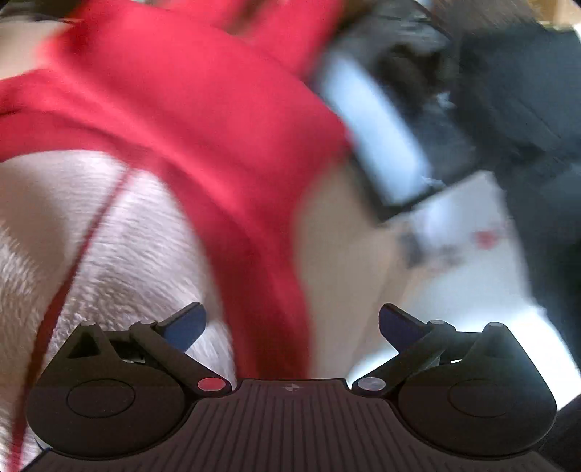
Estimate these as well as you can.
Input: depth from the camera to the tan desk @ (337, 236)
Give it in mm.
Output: ~324 millimeters
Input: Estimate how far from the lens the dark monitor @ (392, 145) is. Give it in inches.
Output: ~16.0 inches
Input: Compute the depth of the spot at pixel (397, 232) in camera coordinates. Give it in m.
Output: ~0.455 meters
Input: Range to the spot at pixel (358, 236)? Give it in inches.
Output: ~14.2 inches
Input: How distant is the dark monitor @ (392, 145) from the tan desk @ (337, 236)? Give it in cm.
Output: ~20.4 centimeters
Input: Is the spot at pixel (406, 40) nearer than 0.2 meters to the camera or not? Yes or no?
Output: No
